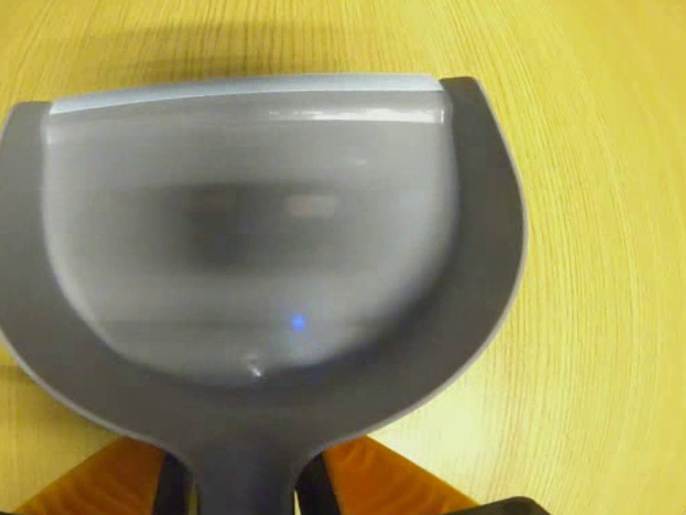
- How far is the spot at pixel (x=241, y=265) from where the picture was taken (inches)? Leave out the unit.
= 6.2
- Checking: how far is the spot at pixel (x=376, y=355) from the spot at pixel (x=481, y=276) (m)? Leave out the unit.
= 0.049
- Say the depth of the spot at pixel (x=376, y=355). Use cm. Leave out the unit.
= 15.4
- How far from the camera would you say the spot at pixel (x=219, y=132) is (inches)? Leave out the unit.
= 6.2
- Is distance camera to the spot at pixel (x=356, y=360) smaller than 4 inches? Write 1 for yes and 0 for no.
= 0
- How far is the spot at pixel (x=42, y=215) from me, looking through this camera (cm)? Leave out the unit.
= 14.2
